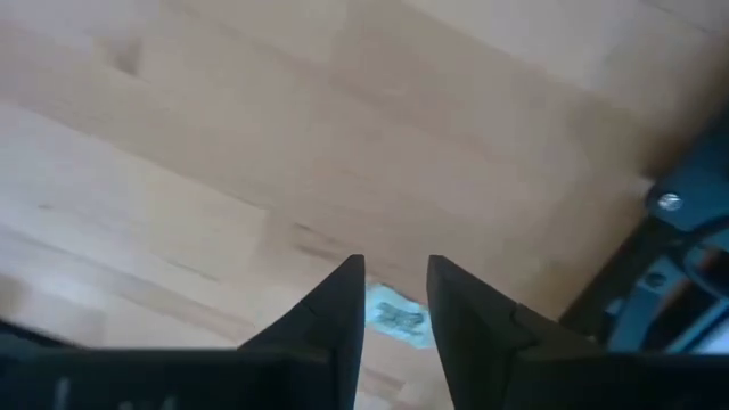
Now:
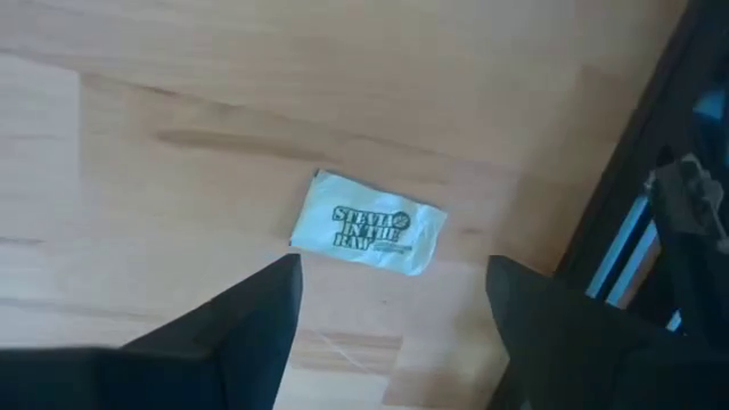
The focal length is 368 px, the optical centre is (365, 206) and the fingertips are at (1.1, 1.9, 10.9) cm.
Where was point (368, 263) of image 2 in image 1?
[393, 335]
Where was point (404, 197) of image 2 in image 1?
[422, 306]
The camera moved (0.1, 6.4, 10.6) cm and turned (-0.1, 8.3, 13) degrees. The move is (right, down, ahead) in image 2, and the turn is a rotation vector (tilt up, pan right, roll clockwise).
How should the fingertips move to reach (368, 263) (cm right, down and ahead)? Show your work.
Same point in image 1: (393, 335)
Lens distortion: small
Corrected for the turn = (393, 335) rotated by (0.1, -8.3, -13) degrees = (368, 330)
Disparity in y = 330 - 263 = 67 px
Pixels from centre = 330 - 206 = 124 px
Depth = (focal length * move down - pixels from centre * move ahead) / disparity = (368 * 6.4 - 124 * 10.6) / 67 = (2355.2 - 1314.4) / 67 = 1040.8 / 67 = 15.5 cm
Right of the camera = (x - centre x) * depth / focal length = (368 - 365) * 15.5 / 368 = 0.1 cm
Down from the camera = (y - centre y) * depth / focal length = (263 - 206) * 15.5 / 368 = 2.4 cm
Offset = (right, down, depth) - fingertips = (0.1, 2.4, 15.5) - (1.1, 1.9, 10.9) = (-1.0, 0.5, 4.6) cm
Between the fingers? no
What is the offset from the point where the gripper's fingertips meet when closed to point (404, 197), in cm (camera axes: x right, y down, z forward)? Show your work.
Same point in image 1: (422, 306)
Lens distortion: small
Corrected for the turn = (422, 306) rotated by (0.1, -8.3, -13) degrees = (389, 295)
Disparity in y = 295 - 197 = 98 px
Pixels from centre = 295 - 206 = 89 px
Depth = (focal length * move down - pixels from centre * move ahead) / disparity = (368 * 6.4 - 89 * 10.6) / 98 = (2355.2 - 943.4) / 98 = 1411.8 / 98 = 14.4 cm
Right of the camera = (x - centre x) * depth / focal length = (404 - 365) * 14.4 / 368 = 1.5 cm
Down from the camera = (y - centre y) * depth / focal length = (197 - 206) * 14.4 / 368 = -0.4 cm
Offset = (right, down, depth) - fingertips = (1.5, -0.4, 14.4) - (1.1, 1.9, 10.9) = (0.4, -2.3, 3.5) cm
Between the fingers? no
